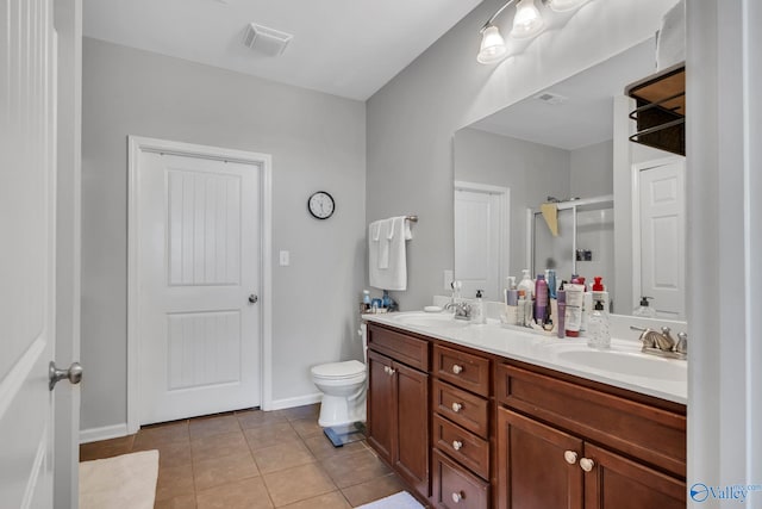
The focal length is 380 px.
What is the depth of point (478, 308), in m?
2.033
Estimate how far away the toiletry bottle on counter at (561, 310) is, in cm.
159.0
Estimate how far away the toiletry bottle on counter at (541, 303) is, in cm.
171.9
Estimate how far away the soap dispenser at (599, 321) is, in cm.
140.9
